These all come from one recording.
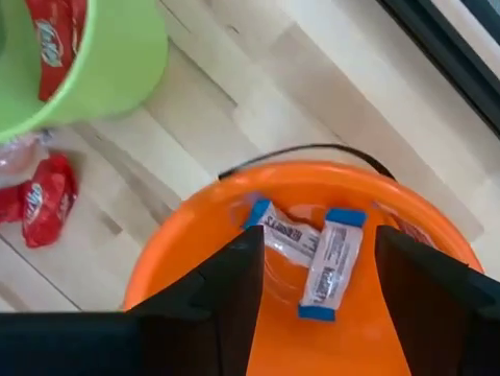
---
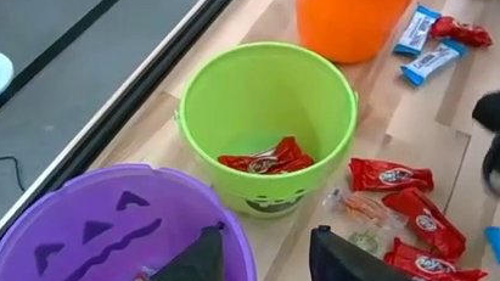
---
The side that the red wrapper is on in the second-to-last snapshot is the left.
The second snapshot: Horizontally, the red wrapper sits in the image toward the right.
